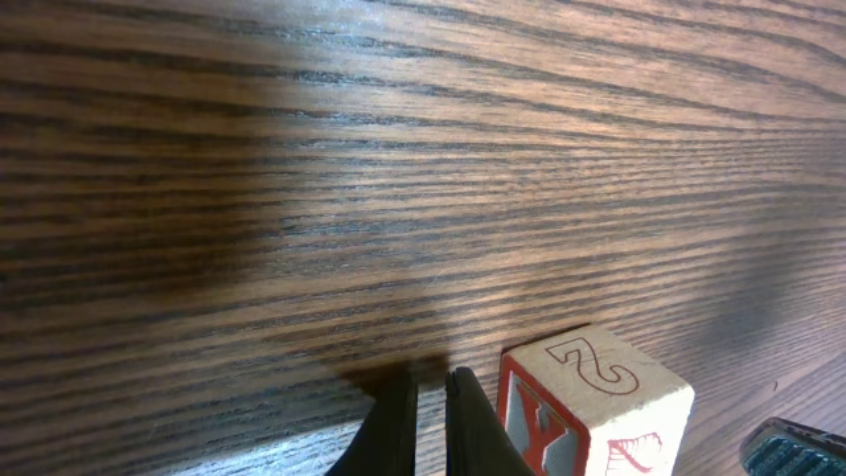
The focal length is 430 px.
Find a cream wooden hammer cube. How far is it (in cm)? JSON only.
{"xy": [591, 405], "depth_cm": 8.7}
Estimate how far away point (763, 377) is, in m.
0.18
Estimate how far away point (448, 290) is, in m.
0.09
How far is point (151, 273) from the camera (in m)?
0.07
